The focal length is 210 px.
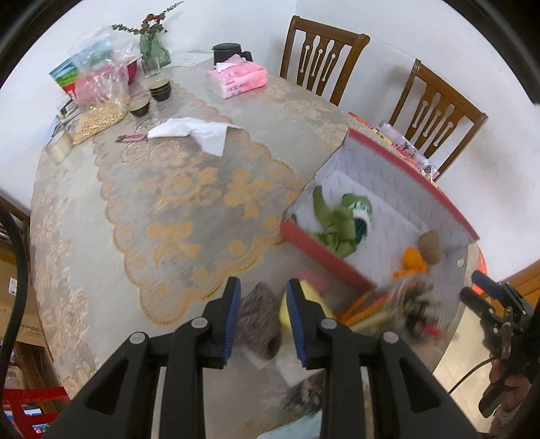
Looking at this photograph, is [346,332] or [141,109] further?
[141,109]

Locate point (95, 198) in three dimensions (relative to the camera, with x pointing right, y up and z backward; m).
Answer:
(-0.318, 0.062, -0.299)

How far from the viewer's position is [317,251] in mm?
235

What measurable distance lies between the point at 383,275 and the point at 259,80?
52.1cm

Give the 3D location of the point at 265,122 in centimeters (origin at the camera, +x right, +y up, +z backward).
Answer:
(0.9, 22.3, -38.5)

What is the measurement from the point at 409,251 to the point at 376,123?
3.451 feet

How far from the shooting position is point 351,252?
0.751 ft

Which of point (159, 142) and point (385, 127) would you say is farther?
point (385, 127)

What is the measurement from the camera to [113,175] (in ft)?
1.05

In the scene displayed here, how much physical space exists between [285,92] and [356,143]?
0.31 meters

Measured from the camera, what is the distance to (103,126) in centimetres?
38.4

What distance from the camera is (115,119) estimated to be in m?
0.39

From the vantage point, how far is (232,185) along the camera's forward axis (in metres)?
0.31

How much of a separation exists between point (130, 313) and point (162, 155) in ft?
0.91

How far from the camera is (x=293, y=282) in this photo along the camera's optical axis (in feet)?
0.38

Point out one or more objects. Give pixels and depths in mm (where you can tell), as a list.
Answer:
- white crumpled tissue (199, 133): 320 mm
- pink tissue pack (238, 79): 402 mm
- lace-patterned tablecloth (176, 209)
- yellow sponge-like block (315, 299)

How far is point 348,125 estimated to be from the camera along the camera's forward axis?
1.310 feet

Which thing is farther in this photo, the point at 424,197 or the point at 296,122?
the point at 296,122
